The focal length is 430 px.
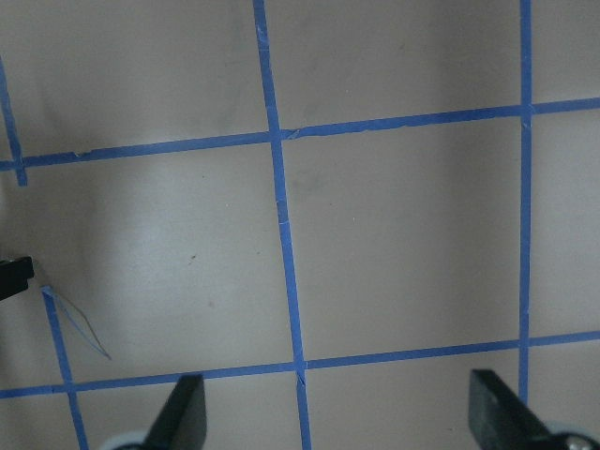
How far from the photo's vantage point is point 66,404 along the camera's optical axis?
0.467m

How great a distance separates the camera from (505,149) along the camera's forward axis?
0.418 m

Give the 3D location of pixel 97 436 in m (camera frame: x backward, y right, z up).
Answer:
(-0.476, -0.229, -0.237)

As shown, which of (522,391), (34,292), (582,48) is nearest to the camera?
(582,48)

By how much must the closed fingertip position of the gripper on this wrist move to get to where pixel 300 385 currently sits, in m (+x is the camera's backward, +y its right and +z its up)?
(-0.307, -0.016, -0.116)

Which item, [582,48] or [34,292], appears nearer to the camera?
[582,48]

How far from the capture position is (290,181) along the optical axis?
42.1 cm

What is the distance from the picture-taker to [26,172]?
16.29 inches

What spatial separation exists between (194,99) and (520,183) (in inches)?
12.77

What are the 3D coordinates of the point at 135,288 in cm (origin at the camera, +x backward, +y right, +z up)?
(-44.0, -17.3, -6.7)

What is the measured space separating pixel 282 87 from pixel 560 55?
260 millimetres

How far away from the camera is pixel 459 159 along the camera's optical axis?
0.420m

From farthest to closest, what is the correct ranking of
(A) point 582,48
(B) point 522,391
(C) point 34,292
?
1. (B) point 522,391
2. (C) point 34,292
3. (A) point 582,48

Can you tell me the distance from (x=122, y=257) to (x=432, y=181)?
0.316 meters

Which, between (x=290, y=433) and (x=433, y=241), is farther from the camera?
(x=290, y=433)

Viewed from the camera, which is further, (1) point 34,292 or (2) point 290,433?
(2) point 290,433

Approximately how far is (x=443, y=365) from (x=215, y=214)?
0.950 ft

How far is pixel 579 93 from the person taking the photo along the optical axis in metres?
0.409

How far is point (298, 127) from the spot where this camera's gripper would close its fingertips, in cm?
29.2

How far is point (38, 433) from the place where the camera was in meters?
0.473

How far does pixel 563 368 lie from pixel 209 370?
383mm

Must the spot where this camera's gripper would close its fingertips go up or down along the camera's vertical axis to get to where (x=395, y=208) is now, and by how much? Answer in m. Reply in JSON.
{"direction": "up", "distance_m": 0.073}

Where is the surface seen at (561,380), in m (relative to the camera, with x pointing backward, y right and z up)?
(-0.472, 0.279, -0.173)

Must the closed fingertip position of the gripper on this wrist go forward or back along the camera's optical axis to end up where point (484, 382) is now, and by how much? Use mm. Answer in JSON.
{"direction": "back", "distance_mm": 26}

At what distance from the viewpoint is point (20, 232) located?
426 mm

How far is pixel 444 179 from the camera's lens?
0.423 meters

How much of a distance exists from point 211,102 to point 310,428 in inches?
14.18
